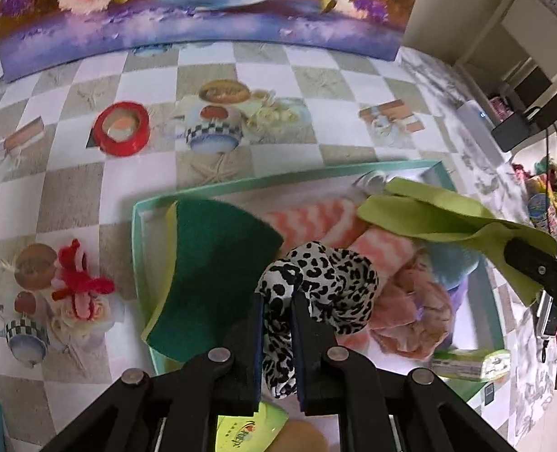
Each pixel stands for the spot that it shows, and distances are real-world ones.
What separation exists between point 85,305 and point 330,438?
204 mm

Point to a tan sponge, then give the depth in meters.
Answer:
[296, 448], 0.145 meters

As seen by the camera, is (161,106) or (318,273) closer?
(318,273)

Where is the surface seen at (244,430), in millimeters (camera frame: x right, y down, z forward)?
(-19, 118, 128)

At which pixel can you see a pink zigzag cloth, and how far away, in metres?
(319, 222), 0.209 metres

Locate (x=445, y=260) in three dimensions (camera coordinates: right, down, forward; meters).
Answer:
(0.127, 0.026, 0.183)

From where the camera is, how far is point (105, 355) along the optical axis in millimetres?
155

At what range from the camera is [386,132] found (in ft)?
0.95

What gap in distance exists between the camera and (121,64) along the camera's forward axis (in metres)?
0.25

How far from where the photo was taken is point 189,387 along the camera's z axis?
0.06 metres

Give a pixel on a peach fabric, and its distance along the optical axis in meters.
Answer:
(411, 312), 0.165 meters

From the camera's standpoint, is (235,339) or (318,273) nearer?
(235,339)

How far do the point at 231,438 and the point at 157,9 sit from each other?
0.41 meters

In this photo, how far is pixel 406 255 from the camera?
0.17m

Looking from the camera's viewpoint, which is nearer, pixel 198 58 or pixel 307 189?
pixel 307 189

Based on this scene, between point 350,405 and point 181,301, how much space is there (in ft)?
0.35

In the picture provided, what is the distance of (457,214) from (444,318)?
7.1 centimetres

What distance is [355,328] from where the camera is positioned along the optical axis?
0.481 feet

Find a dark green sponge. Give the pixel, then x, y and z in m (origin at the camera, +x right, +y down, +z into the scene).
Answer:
[211,268], at (-0.037, 0.023, 0.149)

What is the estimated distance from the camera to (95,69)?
0.789 feet

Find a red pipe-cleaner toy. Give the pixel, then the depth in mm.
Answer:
(78, 280), 152 mm

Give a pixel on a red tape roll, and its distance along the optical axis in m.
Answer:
(123, 128), 0.221 m

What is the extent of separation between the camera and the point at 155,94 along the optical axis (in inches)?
9.51
